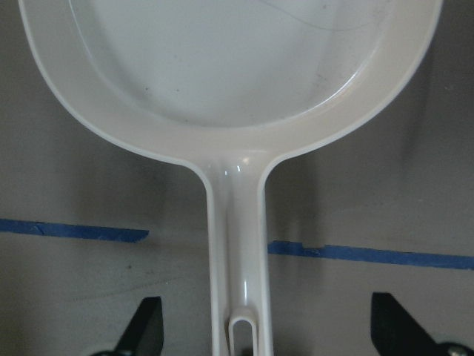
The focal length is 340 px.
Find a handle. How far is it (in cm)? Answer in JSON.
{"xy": [234, 185], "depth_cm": 20.5}
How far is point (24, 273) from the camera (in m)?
0.277
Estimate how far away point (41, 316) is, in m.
0.283
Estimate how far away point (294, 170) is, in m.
0.254
